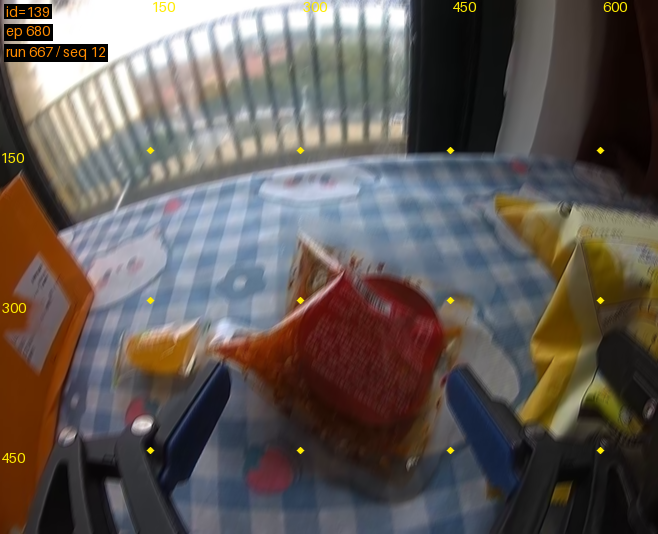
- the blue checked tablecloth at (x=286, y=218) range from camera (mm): 215
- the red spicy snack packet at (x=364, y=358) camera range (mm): 113
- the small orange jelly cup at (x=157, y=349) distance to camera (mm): 126
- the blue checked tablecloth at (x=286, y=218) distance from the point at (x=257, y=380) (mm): 133
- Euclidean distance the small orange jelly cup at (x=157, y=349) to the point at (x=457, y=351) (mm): 150
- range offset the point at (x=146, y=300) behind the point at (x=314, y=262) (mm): 30
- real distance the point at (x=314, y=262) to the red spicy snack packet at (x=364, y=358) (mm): 54
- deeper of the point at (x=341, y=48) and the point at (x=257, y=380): point at (x=341, y=48)
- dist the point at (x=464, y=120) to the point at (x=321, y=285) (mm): 388
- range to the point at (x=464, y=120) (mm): 372
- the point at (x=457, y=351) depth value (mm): 133
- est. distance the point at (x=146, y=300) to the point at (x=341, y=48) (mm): 412
